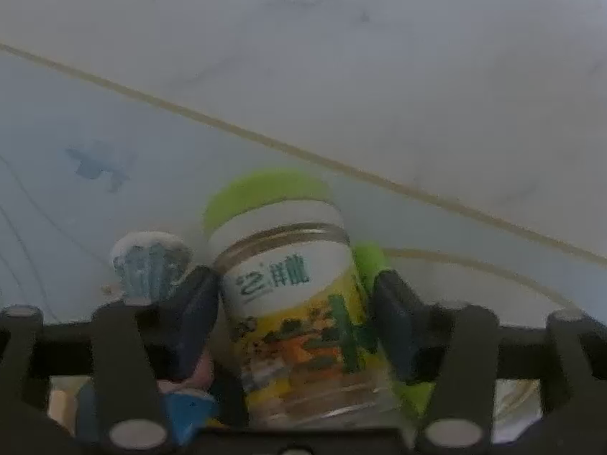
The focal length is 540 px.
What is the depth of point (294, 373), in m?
0.12
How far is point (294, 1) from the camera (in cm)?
27.8
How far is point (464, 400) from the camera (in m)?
0.07
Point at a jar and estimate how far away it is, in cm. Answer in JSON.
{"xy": [303, 338], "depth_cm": 12.5}
